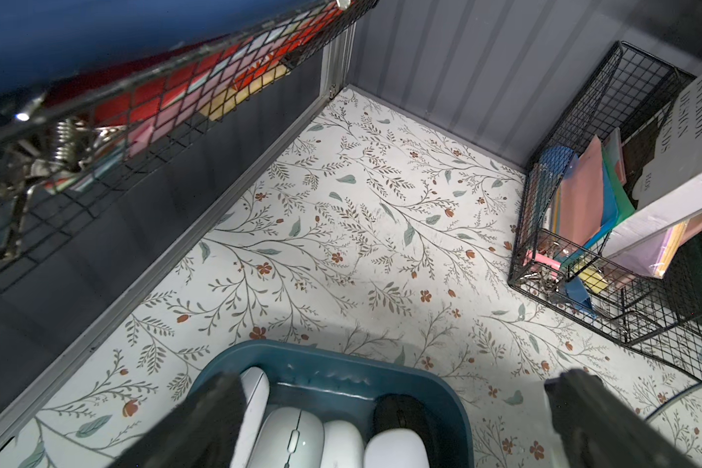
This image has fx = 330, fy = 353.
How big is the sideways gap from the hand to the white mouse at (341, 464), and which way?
5cm left
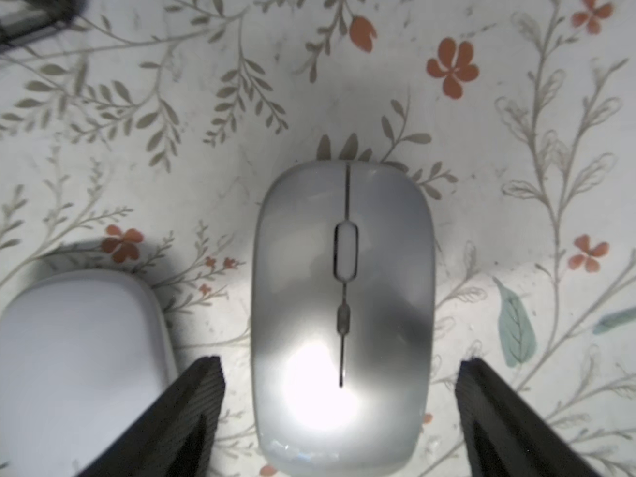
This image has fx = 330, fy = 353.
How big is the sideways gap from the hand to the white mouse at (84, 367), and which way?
8cm left
